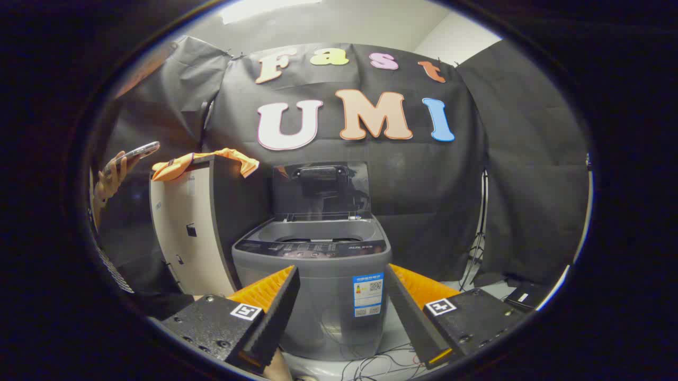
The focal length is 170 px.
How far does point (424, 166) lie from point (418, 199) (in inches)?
7.33

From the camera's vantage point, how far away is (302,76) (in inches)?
26.35

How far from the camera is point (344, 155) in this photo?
0.718 meters

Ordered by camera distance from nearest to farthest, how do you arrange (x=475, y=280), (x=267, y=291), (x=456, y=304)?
(x=456, y=304) → (x=267, y=291) → (x=475, y=280)

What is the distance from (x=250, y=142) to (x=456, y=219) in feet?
3.666

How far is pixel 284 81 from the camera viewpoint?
66.1 cm

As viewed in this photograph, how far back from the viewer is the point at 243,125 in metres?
0.645

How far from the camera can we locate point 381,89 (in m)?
0.719

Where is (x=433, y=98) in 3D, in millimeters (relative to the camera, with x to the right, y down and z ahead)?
(528, -665, 749)

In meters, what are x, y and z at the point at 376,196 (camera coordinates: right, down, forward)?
(0.146, -0.007, 0.739)

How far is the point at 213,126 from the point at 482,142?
154.9 centimetres

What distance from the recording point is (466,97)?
775 mm

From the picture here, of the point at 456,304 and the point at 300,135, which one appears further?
the point at 300,135

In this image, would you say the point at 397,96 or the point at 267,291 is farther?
the point at 397,96

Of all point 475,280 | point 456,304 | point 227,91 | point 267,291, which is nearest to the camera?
point 456,304

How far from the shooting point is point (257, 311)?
0.196 feet

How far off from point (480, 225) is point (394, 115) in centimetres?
94.3

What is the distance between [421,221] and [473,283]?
29.81 inches

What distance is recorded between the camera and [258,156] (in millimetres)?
667

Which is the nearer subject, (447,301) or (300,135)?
(447,301)

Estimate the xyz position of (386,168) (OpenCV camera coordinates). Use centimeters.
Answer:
(19.3, -14.6, 73.6)

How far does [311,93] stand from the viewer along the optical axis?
686 millimetres

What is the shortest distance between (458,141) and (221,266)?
47.17 inches
